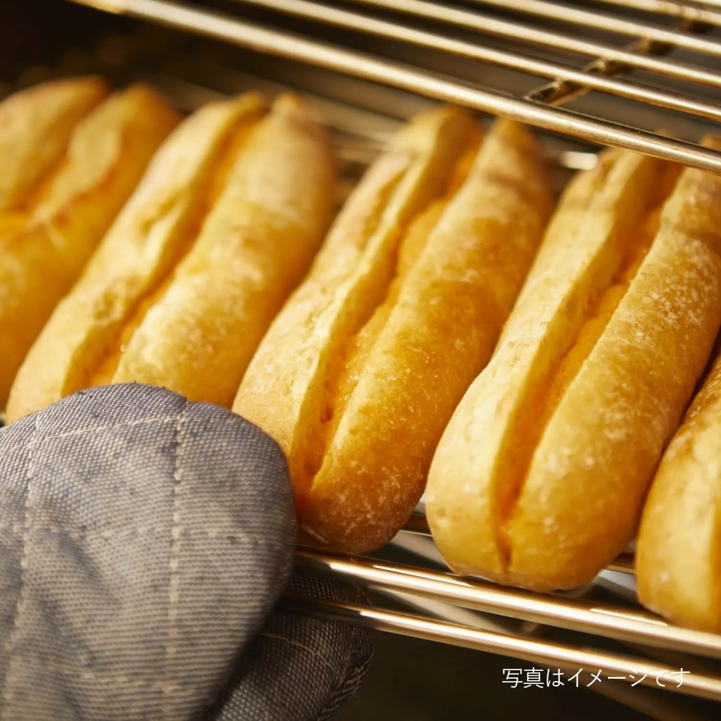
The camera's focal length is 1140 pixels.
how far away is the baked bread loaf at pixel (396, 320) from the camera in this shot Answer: 31.8 cm.
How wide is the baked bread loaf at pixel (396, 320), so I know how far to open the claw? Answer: 5.6 cm.
